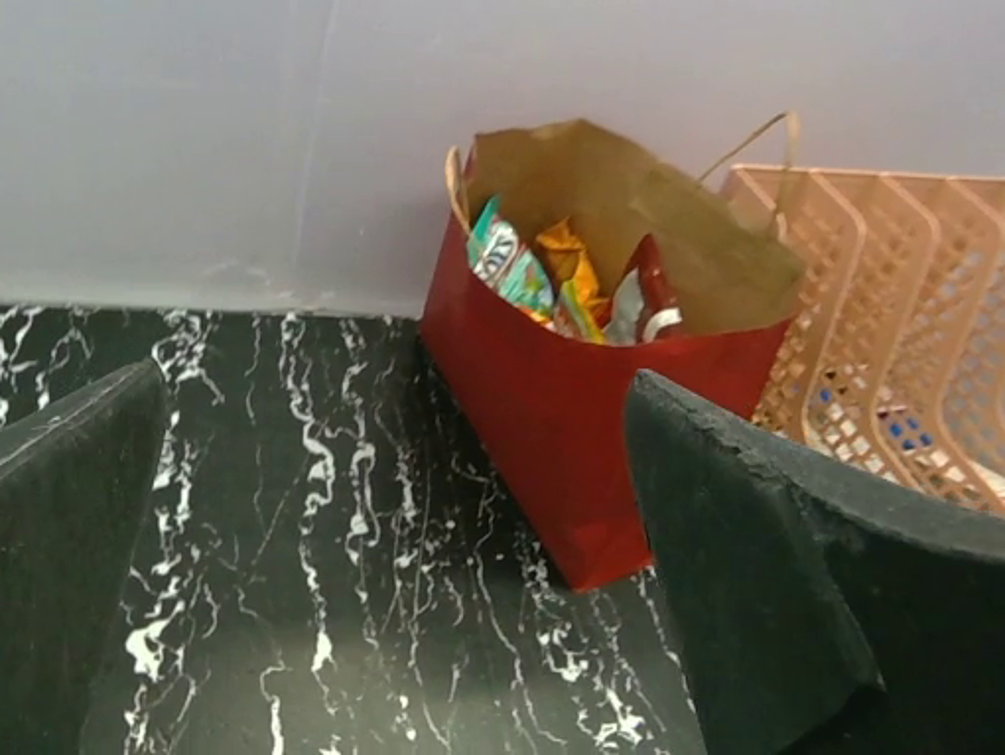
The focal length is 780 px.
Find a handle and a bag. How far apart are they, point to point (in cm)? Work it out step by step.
Handle: pixel (789, 115), depth ≈ 77.2 cm
Bag: pixel (538, 391), depth ≈ 54.6 cm
Gap across the image ≈ 38.3 cm
Depth gap = 77.2 - 54.6 = 22.6 cm
Straight-line distance = sqrt(gap across the image^2 + depth gap^2) = sqrt(38.3^2 + 22.6^2) = 44.5 cm
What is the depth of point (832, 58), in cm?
74.8
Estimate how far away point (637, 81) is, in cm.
73.4
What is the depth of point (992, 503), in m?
0.69
